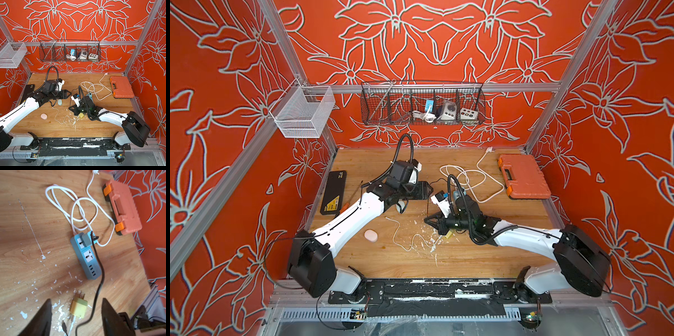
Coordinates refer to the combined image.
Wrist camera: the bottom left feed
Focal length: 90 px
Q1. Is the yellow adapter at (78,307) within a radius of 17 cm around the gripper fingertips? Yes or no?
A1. No.

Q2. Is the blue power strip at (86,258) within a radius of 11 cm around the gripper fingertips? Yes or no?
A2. No.

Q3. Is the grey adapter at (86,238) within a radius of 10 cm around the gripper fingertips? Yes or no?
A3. No.

